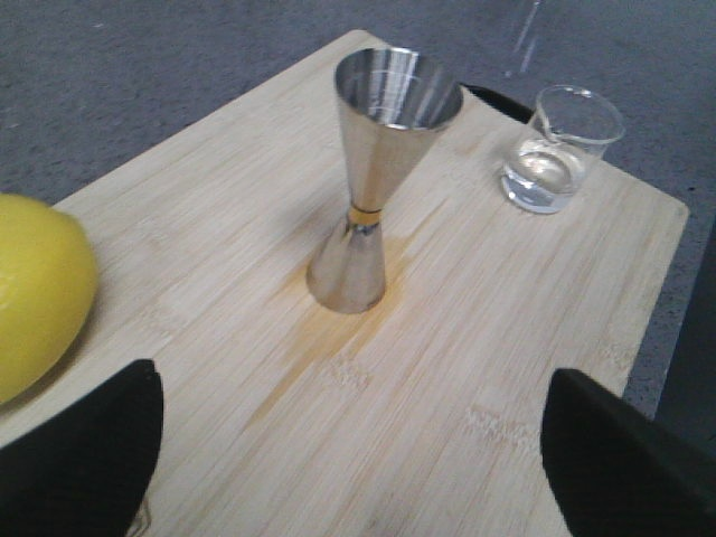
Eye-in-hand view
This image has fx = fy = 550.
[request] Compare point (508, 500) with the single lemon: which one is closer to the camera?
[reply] The single lemon, by the look of it.
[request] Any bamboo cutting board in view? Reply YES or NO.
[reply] YES
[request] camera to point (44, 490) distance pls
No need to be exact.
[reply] About 7 centimeters from the camera.
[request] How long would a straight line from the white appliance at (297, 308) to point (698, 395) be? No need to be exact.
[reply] I don't see a white appliance.
